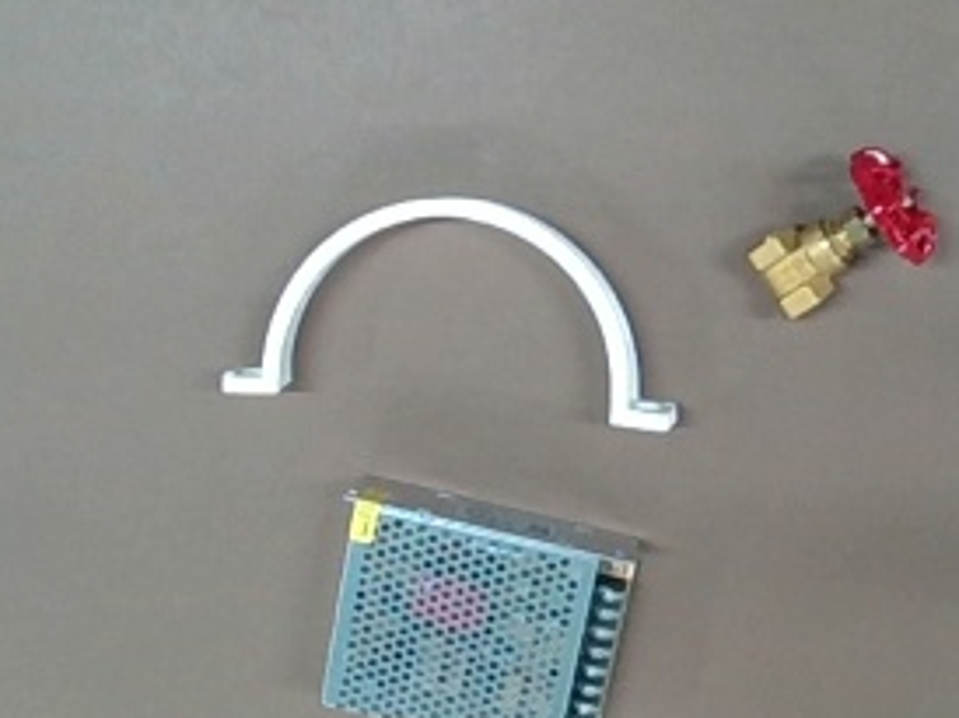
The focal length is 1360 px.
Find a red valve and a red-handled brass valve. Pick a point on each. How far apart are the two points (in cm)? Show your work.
Red valve: pixel (894, 204), depth ≈ 54.3 cm
Red-handled brass valve: pixel (799, 264), depth ≈ 56.5 cm
Difference in the image plane ≈ 4.1 cm
Depth difference = 56.5 - 54.3 = 2.2 cm
Distance = sqrt(difference in the image plane^2 + depth difference^2) = sqrt(4.1^2 + 2.2^2) = 4.7 cm
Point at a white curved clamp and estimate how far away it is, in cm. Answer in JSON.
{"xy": [264, 380], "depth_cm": 59.3}
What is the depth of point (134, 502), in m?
0.637
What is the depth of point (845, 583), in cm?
61.8
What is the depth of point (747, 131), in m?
0.578
